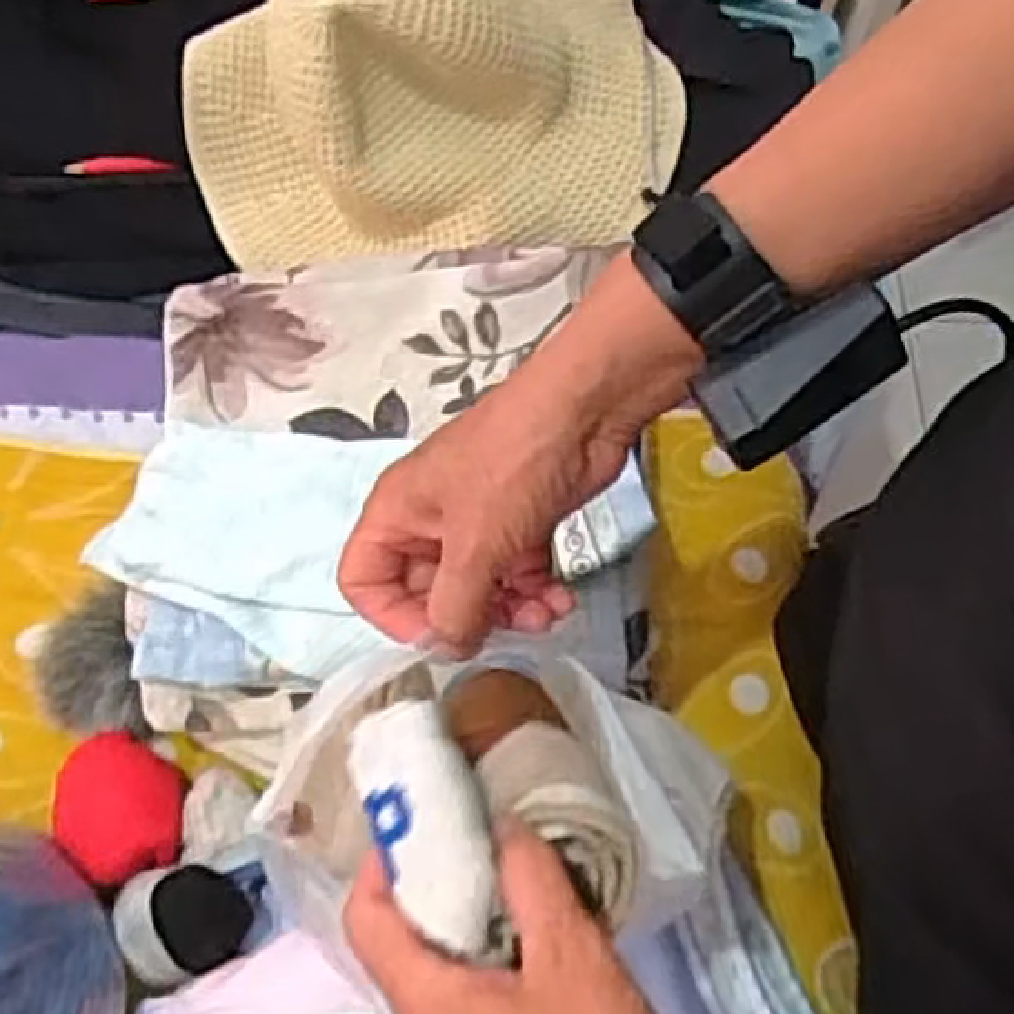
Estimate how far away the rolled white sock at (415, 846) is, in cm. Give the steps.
Edge pixels: (386, 705), (476, 963)
Real span ≈ 9.0 cm
Span in pixels = √((476 - 386)² + (963 - 705)²) = 273 px
Focal length ≈ 1220 px
Distance = focal length · real span / span in pixels = 1220 · 9.0 / 273 = 40.2 cm
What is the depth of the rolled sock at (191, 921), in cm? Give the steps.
Edge pixels: (110, 924), (255, 924)
Real span ≈ 6.9 cm
Span in pixels = 255 - 110 = 145 px
Distance = focal length · real span / span in pixels = 1220 · 6.9 / 145 = 58.1 cm
